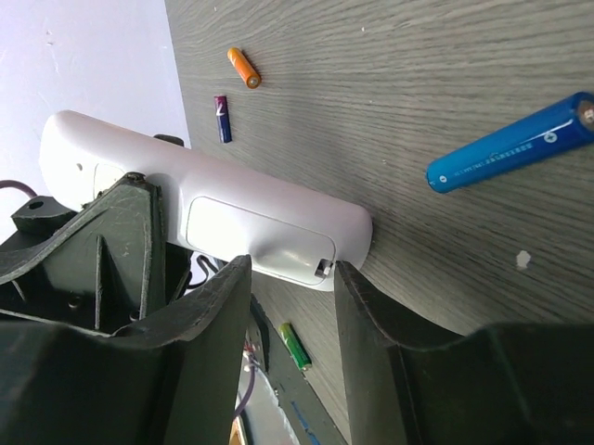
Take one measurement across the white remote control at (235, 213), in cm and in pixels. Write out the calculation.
Real span ≈ 13.7 cm
Edges: (41, 149), (365, 257)
Apparent span = √((365 - 41)² + (257 - 149)²) = 342 px
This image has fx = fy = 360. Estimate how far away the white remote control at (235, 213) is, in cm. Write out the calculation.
Depth = focal length × real span / apparent span = 360 × 13.7 / 342 = 14.4 cm
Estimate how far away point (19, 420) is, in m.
0.031
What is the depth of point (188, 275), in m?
0.210
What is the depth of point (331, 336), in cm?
22.6
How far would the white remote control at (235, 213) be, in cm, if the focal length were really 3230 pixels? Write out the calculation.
Depth = focal length × real span / apparent span = 3230 × 13.7 / 342 = 129.4 cm
